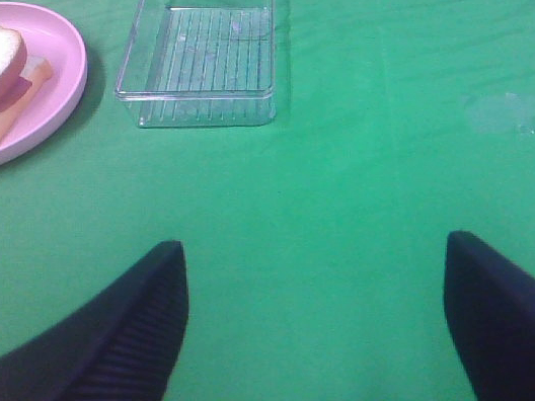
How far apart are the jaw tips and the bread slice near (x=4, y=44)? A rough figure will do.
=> 17 inches.
